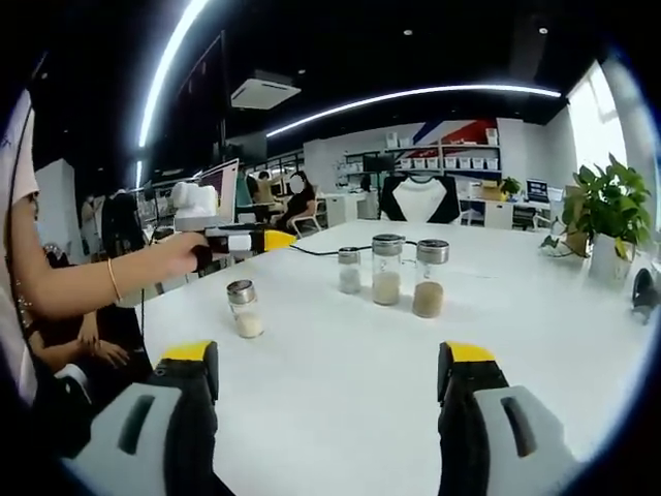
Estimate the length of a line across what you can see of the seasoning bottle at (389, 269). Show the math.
Actual size ≈ 4.8 cm
Edges: (373, 269), (400, 269)
Apparent size = 400 − 373 = 27 px
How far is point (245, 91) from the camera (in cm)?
235.0
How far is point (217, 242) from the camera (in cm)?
29.5
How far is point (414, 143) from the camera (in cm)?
458.8
